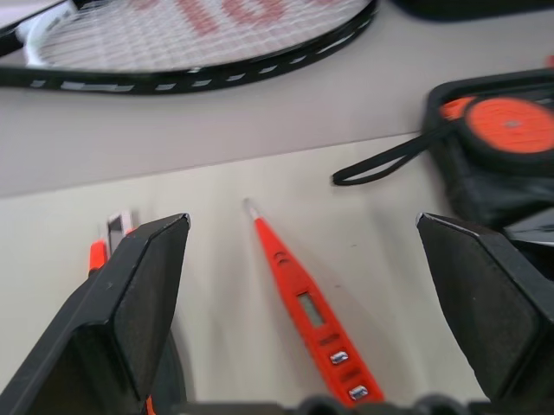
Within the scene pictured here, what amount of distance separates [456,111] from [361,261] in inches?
4.16

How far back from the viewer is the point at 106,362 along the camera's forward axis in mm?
61

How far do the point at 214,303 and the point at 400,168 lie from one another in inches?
5.07

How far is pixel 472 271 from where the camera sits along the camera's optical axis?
76mm

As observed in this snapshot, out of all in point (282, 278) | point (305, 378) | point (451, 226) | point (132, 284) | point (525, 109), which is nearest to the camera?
point (132, 284)

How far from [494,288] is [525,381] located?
0.02m

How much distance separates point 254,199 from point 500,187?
129 mm

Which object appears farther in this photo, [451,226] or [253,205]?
[253,205]

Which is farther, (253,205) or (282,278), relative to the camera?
(253,205)

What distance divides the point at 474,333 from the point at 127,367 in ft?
0.24

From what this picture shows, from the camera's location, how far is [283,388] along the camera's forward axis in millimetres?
140

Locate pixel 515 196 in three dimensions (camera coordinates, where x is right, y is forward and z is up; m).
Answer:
(0.117, 0.167, 0.006)

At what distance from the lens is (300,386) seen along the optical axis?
0.14 metres

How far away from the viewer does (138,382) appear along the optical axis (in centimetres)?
6.6

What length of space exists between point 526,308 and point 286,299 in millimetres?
110

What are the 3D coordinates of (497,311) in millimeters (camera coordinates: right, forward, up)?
(44, 67, -20)

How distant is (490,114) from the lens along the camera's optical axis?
0.19 m

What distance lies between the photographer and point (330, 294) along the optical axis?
163 mm

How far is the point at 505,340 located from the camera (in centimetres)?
6.5

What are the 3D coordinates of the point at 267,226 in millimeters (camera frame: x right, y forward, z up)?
(-5, 186, -9)

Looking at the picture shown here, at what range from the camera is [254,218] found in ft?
0.63

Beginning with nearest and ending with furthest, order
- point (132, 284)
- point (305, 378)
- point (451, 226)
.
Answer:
point (132, 284), point (451, 226), point (305, 378)

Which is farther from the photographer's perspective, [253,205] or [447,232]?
[253,205]
